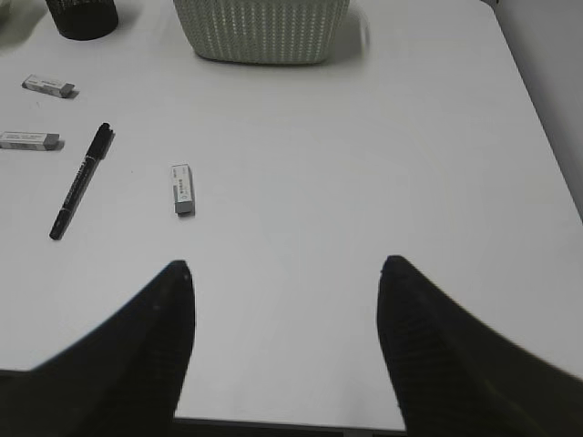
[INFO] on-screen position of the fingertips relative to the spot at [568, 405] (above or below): above
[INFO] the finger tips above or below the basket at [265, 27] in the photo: below
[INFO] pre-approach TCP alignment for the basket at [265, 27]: left by 1.7 centimetres; up by 4.3 centimetres
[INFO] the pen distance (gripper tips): 35.8 centimetres
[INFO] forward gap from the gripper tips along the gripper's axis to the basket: 42.9 centimetres
